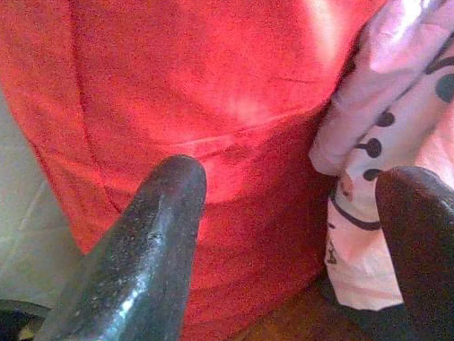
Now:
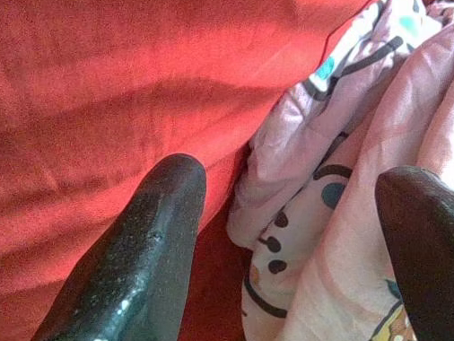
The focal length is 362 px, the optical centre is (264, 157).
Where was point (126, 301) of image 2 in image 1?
on the gripper
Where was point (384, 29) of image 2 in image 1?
out of view
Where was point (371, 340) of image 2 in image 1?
out of view
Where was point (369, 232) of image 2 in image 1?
out of view
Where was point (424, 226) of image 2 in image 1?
on the gripper
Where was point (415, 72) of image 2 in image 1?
out of view
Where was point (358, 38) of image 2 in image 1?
out of view
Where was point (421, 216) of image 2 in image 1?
on the gripper
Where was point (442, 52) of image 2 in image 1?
out of view
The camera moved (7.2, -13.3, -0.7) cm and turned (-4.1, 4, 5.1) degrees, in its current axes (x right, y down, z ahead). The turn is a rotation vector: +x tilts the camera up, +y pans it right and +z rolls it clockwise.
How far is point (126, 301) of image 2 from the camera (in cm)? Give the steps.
In image 1: it moves with the camera, so can't triangulate
Estimated depth ≈ 5.5 cm
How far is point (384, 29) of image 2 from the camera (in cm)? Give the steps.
In image 1: out of view, so can't triangulate
Estimated depth ≈ 34.3 cm
